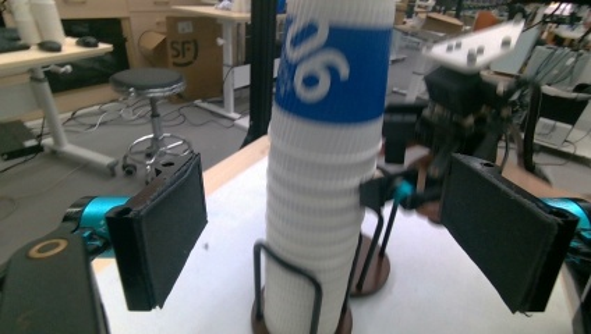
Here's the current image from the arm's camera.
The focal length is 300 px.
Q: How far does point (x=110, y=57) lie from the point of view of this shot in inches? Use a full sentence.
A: Seen from the camera, point (x=110, y=57) lies at a depth of 91.3 in.
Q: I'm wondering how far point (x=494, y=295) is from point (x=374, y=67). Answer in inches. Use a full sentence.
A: The distance of point (x=374, y=67) from point (x=494, y=295) is about 14.5 in.
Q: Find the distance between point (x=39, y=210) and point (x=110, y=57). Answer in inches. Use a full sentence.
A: From point (x=39, y=210) to point (x=110, y=57) it is 57.7 in.
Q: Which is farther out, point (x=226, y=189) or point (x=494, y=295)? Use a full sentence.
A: Checking point (x=226, y=189) against point (x=494, y=295), the farther from the camera turns out to be point (x=226, y=189).
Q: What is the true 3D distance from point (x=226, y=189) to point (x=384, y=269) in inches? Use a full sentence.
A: Measured in 3D, the distance from point (x=226, y=189) to point (x=384, y=269) is 11.0 in.
